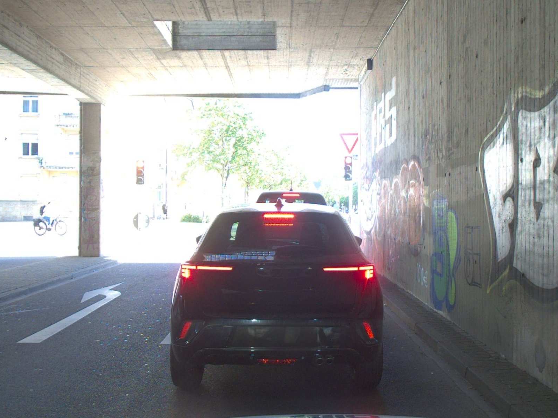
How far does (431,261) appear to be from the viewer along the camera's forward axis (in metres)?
8.28

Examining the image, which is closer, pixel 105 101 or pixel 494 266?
pixel 494 266

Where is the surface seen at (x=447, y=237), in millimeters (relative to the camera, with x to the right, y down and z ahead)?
(2257, 360, 7424)

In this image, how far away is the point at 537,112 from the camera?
485cm

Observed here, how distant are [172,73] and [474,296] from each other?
35.1ft

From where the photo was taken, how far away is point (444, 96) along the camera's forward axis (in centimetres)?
759

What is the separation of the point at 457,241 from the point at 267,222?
3324mm

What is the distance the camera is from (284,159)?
253ft

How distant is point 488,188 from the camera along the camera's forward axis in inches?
237

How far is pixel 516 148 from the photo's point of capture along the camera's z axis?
17.2 ft

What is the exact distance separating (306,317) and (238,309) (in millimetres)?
533

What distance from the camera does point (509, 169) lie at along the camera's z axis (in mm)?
5472

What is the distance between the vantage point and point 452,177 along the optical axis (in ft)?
23.7

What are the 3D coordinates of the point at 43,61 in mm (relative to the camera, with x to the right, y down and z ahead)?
(-4789, -2868, 11690)

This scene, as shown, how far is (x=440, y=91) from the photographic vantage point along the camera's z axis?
25.6ft

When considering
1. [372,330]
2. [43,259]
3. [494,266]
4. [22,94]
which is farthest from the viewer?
[22,94]

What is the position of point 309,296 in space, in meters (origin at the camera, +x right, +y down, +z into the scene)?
(0.23, 0.63, 4.23)

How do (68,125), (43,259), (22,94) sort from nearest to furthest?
(43,259) → (22,94) → (68,125)

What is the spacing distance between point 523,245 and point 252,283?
262cm

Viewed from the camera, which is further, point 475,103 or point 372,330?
point 475,103

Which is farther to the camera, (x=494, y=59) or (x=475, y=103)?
(x=475, y=103)

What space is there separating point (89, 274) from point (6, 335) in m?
5.98

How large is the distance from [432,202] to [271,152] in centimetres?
7035
